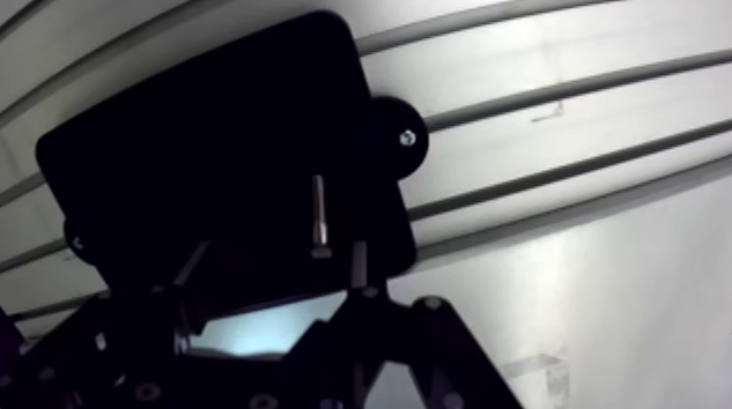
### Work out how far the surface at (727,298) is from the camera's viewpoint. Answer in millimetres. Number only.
287

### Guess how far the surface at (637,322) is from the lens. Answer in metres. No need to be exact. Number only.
0.29

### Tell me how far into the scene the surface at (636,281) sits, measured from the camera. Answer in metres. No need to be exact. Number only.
0.27

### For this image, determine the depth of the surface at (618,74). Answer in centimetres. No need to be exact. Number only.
22

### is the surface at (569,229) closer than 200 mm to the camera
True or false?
False

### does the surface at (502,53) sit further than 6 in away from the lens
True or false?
True

